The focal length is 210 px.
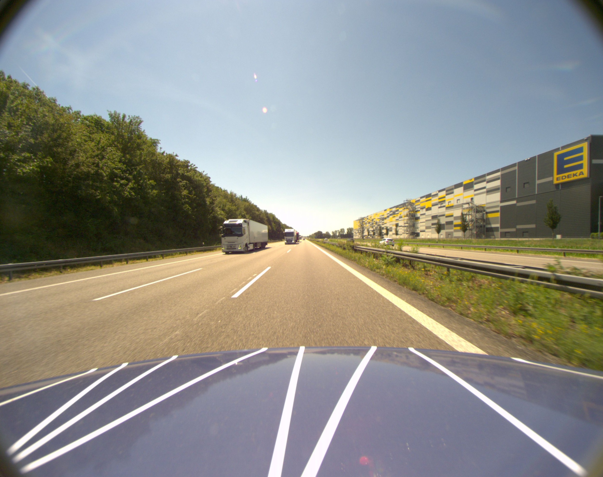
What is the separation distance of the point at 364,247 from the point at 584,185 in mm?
85756

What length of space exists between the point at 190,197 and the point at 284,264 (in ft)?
87.9

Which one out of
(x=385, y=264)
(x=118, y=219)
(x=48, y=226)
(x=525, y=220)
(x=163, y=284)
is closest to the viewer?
(x=163, y=284)

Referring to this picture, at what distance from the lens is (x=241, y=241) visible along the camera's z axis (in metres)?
23.1

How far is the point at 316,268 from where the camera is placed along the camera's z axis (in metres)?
11.3

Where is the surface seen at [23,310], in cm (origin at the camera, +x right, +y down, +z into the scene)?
(-722, 179, 547)

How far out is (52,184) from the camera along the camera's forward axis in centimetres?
1744

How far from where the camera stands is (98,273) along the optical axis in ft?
38.7

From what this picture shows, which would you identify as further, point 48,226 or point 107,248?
point 107,248

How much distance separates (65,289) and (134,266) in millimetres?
7455

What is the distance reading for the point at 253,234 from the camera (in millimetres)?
27368

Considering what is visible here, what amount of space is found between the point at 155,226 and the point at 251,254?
41.4ft

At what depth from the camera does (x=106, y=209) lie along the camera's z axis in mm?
19034

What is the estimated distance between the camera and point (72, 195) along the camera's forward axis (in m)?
16.5

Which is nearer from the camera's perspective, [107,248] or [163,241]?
[107,248]

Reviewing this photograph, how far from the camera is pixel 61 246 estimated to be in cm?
1502

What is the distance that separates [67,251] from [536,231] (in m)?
110

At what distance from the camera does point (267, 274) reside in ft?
32.1

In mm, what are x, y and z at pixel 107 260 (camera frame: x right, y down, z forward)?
(-13005, 1288, 14089)

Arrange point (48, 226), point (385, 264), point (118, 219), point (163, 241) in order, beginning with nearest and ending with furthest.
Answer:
point (385, 264) → point (48, 226) → point (118, 219) → point (163, 241)

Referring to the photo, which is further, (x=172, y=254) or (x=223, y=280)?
(x=172, y=254)

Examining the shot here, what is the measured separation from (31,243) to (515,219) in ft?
376

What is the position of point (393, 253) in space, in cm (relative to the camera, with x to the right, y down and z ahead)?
(485, 67, 1132)
